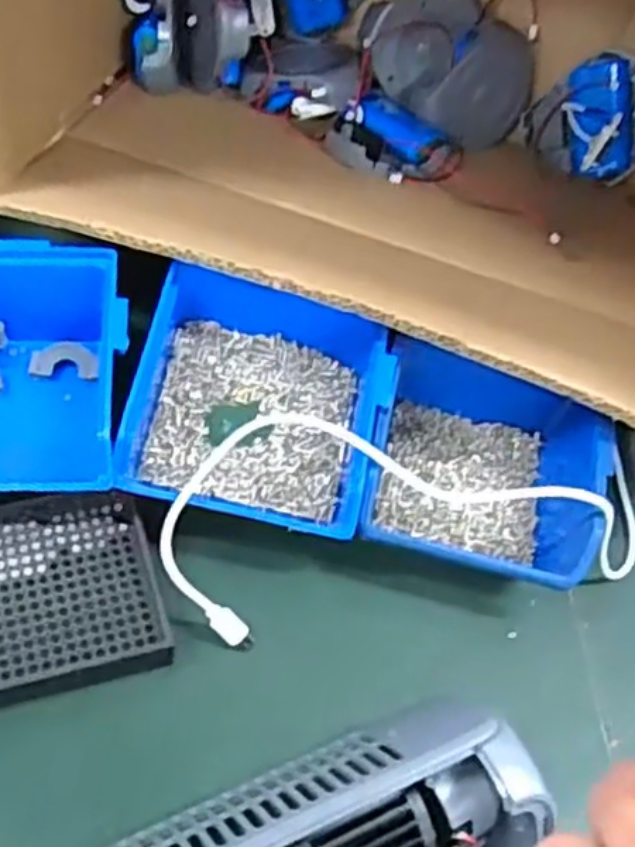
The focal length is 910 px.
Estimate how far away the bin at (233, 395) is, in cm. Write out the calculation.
Endpoints: (136, 372), (374, 429)
True size ≈ 12.2 cm
Apparent size = √((374 - 136)² + (429 - 372)²) = 245 px
Distance from the camera = focal length × true size / apparent size = 910 × 12.2 / 245 = 45.3 cm
